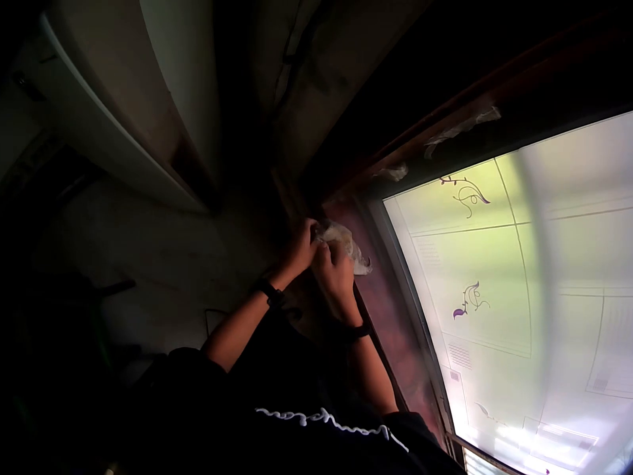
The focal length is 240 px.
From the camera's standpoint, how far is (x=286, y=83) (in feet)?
1.26

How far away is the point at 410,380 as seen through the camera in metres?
0.56

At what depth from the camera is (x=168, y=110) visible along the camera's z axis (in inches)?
15.47

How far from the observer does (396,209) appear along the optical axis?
48.9cm

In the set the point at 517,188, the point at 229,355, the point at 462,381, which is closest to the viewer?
the point at 517,188

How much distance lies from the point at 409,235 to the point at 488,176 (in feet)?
0.79

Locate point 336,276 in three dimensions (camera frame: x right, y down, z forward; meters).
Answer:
(0.038, 0.073, 0.455)

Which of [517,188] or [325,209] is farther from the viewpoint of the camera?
[325,209]

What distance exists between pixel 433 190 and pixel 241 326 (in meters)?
0.40

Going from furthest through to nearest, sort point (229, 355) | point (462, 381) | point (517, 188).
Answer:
point (462, 381) > point (229, 355) > point (517, 188)

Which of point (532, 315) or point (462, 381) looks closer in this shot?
point (532, 315)

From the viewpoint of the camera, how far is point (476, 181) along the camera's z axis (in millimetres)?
278

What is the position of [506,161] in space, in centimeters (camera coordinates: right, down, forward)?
(24.0, -9.8, 22.7)

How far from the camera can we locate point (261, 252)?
1.40 meters

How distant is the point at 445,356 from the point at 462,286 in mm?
240

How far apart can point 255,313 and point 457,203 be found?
39.0 centimetres

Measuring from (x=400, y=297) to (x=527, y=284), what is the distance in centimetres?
35.0

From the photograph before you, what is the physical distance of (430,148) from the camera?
308mm

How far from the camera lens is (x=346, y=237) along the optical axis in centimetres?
52.4

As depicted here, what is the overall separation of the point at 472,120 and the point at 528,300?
261 mm

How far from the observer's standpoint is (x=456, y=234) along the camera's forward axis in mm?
350

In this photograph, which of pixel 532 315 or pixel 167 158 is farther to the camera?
pixel 167 158

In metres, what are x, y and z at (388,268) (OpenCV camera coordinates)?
(0.177, 0.077, 0.577)
